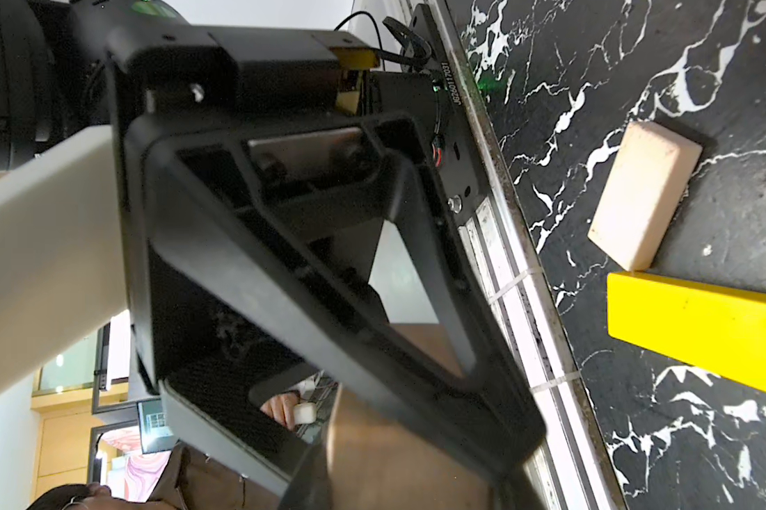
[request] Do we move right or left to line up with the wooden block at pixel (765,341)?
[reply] Right, no doubt.
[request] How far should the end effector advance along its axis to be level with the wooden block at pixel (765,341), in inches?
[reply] That'd be 2.5 in.
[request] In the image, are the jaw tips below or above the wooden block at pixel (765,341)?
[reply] In the image, the jaw tips are below the wooden block at pixel (765,341).
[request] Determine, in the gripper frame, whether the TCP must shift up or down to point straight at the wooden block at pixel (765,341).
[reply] Move the gripper down.
